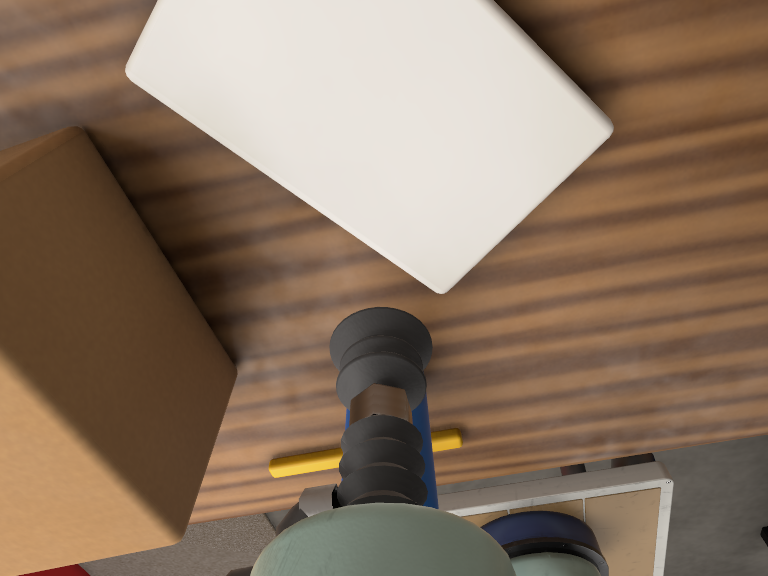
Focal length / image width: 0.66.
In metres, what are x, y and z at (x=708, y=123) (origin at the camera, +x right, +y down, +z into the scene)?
(0.240, -0.122, 0.378)

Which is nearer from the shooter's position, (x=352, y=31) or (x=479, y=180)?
(x=352, y=31)

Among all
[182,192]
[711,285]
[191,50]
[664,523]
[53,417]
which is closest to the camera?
[53,417]

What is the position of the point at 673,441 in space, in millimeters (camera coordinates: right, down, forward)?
(325, 173, 574)

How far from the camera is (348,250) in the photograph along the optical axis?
43.5 cm

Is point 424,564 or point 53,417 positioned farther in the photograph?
point 53,417

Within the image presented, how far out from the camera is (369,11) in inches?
12.02

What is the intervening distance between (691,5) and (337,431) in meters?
0.482

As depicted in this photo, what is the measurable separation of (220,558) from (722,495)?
2.274 metres

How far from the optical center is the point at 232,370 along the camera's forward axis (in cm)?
49.2

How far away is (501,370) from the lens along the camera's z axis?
513 mm

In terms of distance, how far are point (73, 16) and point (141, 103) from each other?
2.49 inches

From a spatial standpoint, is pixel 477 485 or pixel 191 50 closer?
pixel 191 50

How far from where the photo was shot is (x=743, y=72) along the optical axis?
35.9 cm

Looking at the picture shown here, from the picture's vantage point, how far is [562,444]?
0.576 meters

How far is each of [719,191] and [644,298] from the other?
0.355 ft

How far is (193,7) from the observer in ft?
0.995

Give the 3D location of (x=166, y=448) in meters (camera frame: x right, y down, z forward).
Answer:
(-0.157, 0.116, 0.369)

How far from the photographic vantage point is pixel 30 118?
372mm

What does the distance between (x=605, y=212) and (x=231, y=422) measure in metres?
0.424

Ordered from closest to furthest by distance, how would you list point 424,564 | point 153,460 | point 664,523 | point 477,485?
1. point 424,564
2. point 153,460
3. point 664,523
4. point 477,485

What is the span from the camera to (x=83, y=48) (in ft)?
1.138

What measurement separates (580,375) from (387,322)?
1.492 feet
